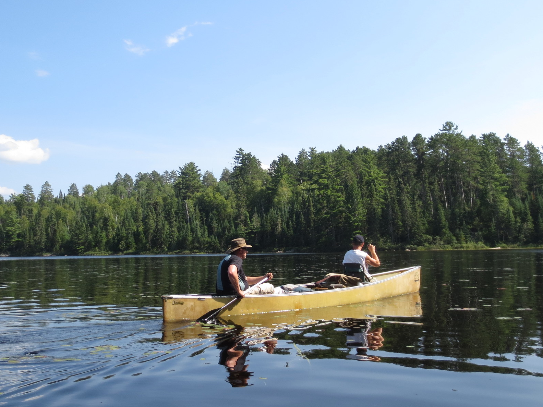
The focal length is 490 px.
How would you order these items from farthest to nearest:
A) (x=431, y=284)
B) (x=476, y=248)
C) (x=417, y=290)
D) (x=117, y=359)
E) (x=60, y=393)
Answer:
(x=476, y=248) → (x=431, y=284) → (x=417, y=290) → (x=117, y=359) → (x=60, y=393)

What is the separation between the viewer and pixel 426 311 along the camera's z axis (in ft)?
45.3

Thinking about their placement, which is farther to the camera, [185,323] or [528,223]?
[528,223]

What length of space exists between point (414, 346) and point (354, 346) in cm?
112

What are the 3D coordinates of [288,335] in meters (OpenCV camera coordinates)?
(0.37, 2.90, 10.89)

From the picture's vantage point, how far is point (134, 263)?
185ft

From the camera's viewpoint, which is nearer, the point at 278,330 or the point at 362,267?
the point at 278,330

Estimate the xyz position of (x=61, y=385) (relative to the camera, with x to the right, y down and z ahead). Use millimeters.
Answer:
(-2977, 2584, 7127)

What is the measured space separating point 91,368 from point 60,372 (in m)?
0.46

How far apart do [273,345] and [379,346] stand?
2075 millimetres

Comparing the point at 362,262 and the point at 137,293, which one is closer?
the point at 362,262

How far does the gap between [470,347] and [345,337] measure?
8.58 feet

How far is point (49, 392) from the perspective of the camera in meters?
6.78

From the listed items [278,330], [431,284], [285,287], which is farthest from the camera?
[431,284]

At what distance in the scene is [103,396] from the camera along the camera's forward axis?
6.63m

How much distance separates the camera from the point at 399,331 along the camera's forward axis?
1100cm

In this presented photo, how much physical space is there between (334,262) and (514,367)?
3665 centimetres

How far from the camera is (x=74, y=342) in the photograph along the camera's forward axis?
1026 centimetres

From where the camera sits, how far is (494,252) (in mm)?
59950

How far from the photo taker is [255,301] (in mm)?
13065

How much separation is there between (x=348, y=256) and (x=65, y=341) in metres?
9.51

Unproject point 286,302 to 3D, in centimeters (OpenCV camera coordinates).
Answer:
(42, 273, 1364)

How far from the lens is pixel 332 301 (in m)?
14.6
